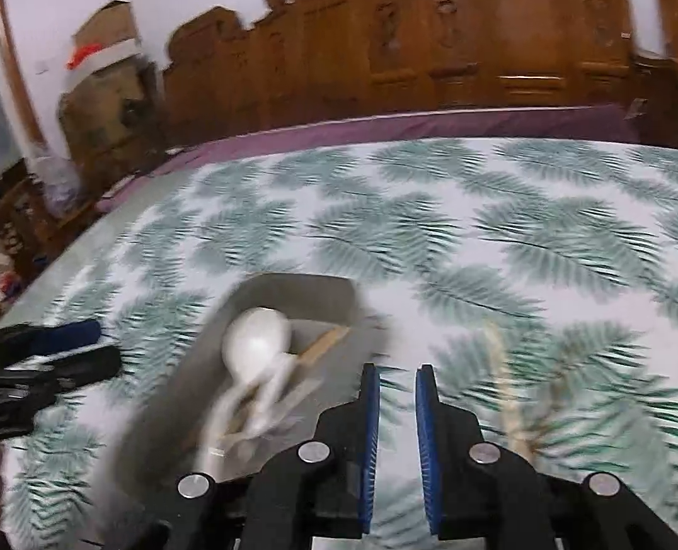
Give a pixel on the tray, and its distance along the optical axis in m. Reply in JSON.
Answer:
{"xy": [297, 293], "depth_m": 0.329}

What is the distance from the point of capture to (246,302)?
333 mm

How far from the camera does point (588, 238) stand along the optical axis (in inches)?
12.79

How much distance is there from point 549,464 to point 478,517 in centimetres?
16.7

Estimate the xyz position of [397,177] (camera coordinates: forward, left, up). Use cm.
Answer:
(54.1, -8.2, 14.0)

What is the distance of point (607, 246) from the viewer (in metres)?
0.309

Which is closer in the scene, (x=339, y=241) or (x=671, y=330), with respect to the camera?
(x=671, y=330)

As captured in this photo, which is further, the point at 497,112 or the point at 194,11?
the point at 194,11

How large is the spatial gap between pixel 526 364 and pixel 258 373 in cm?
19.9

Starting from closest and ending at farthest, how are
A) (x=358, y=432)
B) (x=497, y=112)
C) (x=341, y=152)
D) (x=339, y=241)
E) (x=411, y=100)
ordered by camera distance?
1. (x=358, y=432)
2. (x=339, y=241)
3. (x=341, y=152)
4. (x=497, y=112)
5. (x=411, y=100)

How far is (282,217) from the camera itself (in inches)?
21.23

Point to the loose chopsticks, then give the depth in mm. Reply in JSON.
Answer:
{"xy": [508, 394], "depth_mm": 231}

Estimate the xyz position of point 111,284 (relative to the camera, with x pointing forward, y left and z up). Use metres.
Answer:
(0.553, 0.372, -0.013)

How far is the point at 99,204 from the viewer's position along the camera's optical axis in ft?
5.061

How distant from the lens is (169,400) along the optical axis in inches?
10.25

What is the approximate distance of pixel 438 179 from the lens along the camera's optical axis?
1.650 ft

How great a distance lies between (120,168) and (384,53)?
137.2 centimetres

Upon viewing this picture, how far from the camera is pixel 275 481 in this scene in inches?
2.72

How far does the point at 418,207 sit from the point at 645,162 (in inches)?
13.74
